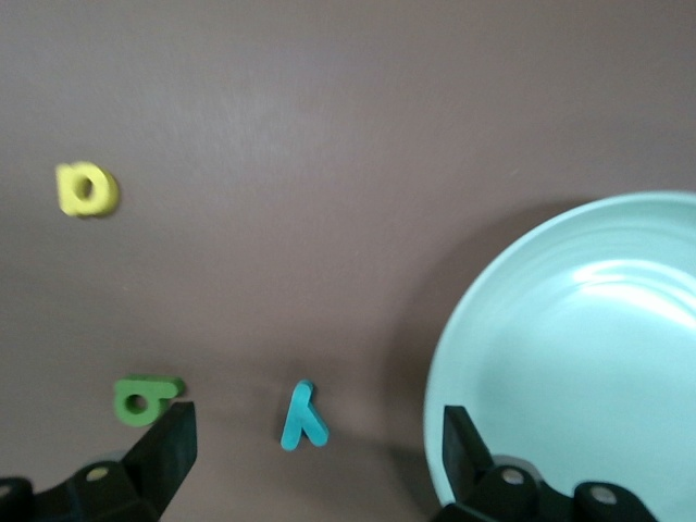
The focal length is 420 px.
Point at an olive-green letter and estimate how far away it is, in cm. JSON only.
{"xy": [141, 399], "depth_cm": 21.8}
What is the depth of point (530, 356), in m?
0.20
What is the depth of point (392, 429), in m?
0.21
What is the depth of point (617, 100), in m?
0.20
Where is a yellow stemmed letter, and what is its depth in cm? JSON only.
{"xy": [84, 188], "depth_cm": 21.4}
